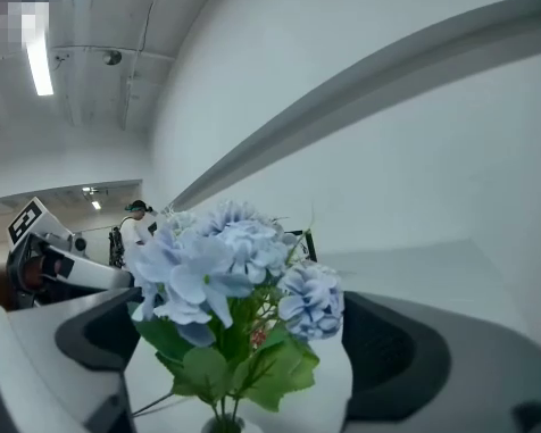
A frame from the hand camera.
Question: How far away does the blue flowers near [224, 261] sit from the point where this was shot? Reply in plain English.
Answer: Close to 80 millimeters.

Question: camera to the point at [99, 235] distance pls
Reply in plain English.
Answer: 2889 millimeters.

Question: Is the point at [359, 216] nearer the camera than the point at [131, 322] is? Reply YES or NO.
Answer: NO

